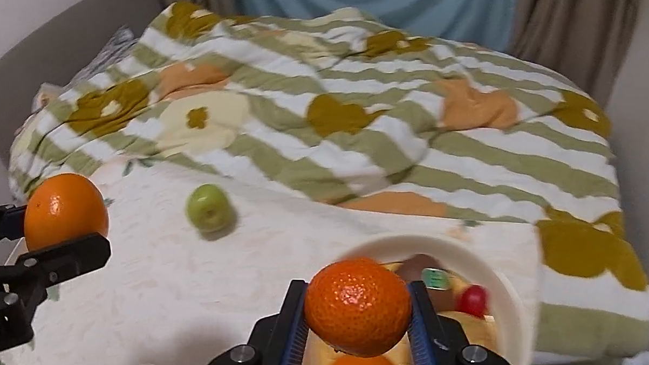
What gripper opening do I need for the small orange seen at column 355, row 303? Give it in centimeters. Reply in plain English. The true width of the small orange seen at column 355, row 303 is 3.6 cm.
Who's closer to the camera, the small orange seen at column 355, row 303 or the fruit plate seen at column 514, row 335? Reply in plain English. From the camera's viewpoint, the closer of the small orange seen at column 355, row 303 and the fruit plate seen at column 514, row 335 is the small orange.
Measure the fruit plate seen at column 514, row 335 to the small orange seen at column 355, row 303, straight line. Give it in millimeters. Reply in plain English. From the fruit plate seen at column 514, row 335 to the small orange seen at column 355, row 303 it is 211 mm.
